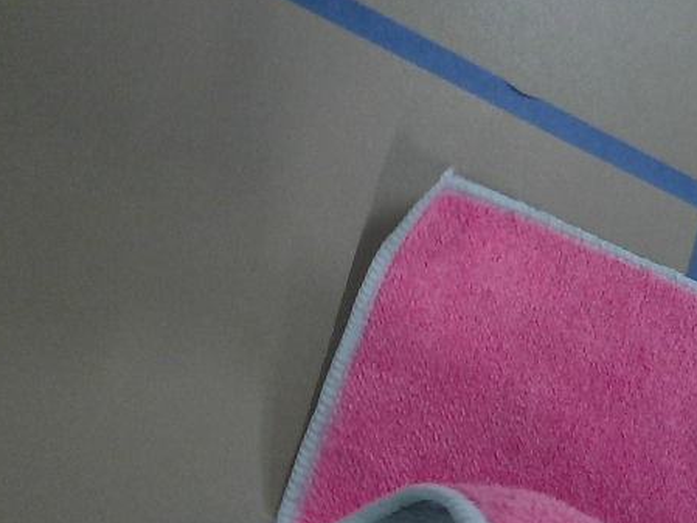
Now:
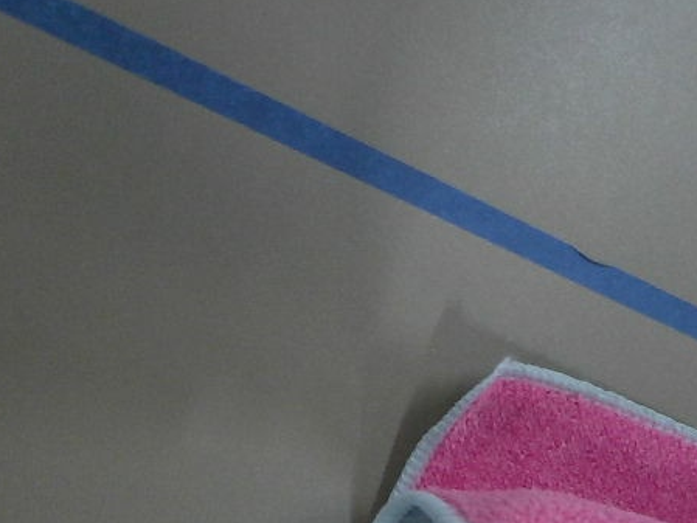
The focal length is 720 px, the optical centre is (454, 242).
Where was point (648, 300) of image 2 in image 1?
[573, 131]
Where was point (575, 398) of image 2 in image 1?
[511, 215]
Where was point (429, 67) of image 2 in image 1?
out of view
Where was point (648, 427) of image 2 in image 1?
[576, 243]
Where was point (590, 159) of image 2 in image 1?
[518, 2]
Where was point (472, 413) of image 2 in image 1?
[423, 225]
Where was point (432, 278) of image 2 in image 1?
[379, 104]
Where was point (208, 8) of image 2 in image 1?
out of view
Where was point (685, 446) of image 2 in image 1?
[610, 260]
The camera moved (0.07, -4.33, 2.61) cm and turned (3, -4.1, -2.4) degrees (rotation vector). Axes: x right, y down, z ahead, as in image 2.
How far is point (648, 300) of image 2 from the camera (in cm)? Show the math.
In image 1: (573, 131)
Lens distortion: small
Corrected for the turn = (573, 131) rotated by (-3, 4.1, 2.4) degrees = (630, 174)
Disparity in y = 174 - 300 = -126 px
Pixels from centre = 174 - 242 = -68 px
Depth = (focal length × move down - pixels from centre × move ahead) / disparity = (720 × (-4.33) - (-68) × 2.61) / (-126) = (-3117.6 - (-177.48)) / (-126) = -2940.12 / (-126) = 23.3 cm
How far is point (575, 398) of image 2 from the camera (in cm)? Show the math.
In image 1: (511, 215)
Lens distortion: small
Corrected for the turn = (511, 215) rotated by (-3, 4.1, 2.4) degrees = (563, 256)
Disparity in y = 256 - 398 = -142 px
Pixels from centre = 256 - 242 = 14 px
Depth = (focal length × move down - pixels from centre × move ahead) / disparity = (720 × (-4.33) - 14 × 2.61) / (-142) = (-3117.6 - 36.54) / (-142) = -3154.14 / (-142) = 22.2 cm
